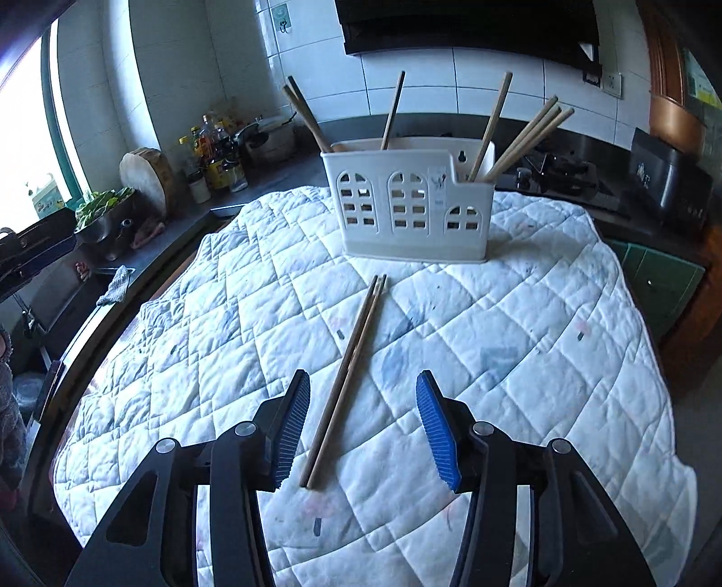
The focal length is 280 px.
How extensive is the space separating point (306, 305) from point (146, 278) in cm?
53.5

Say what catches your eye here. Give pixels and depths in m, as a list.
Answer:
- cloth (519, 339): 0.236 m

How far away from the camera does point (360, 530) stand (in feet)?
0.482

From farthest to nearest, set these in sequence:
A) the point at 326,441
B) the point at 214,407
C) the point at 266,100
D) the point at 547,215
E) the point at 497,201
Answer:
the point at 266,100, the point at 497,201, the point at 547,215, the point at 214,407, the point at 326,441

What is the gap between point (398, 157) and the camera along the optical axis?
0.251 m

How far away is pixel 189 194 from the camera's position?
0.819 meters

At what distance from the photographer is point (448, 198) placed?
0.272 meters

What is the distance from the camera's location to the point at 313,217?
478 millimetres

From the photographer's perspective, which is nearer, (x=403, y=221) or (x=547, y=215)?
(x=403, y=221)

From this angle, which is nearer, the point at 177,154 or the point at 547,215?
the point at 547,215

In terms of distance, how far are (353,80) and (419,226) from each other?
0.884 metres

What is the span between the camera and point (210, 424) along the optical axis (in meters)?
0.218

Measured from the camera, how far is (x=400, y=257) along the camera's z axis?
13.64 inches

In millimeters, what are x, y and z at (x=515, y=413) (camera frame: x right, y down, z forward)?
(126, 86, 188)

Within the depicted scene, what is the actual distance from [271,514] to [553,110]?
40.5 cm

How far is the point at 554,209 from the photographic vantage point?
1.294 ft

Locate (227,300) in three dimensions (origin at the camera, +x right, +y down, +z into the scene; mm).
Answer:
(-180, -9, 350)

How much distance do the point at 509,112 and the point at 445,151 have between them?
83.7 centimetres
